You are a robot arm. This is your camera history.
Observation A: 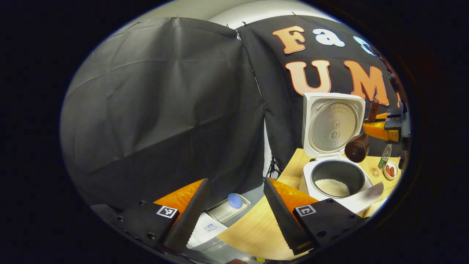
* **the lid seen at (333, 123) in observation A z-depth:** 28 cm
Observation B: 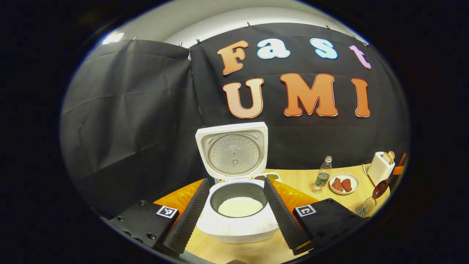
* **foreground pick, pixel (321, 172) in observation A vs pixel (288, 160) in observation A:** Pixel (321, 172) in observation A
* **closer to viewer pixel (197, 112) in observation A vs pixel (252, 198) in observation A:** Pixel (197, 112) in observation A
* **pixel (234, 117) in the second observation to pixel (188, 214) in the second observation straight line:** 89 cm
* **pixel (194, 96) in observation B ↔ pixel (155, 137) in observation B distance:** 60 cm
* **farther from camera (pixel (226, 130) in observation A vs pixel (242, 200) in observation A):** Pixel (242, 200) in observation A
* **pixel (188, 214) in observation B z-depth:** 7 cm
